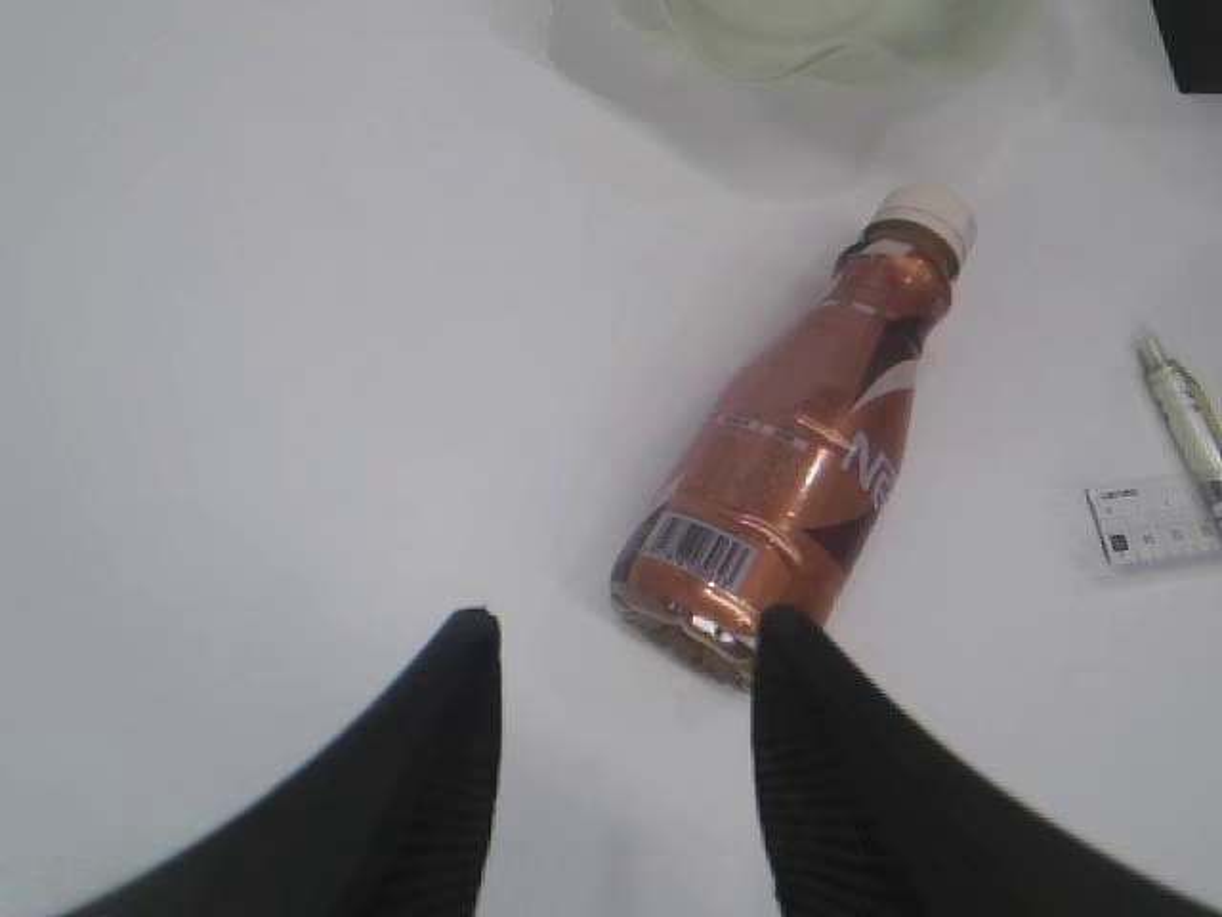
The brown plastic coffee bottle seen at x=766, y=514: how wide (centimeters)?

5.1 centimeters.

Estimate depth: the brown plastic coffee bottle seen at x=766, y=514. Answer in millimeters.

239 millimeters.

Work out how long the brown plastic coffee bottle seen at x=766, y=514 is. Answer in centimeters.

16.3 centimeters.

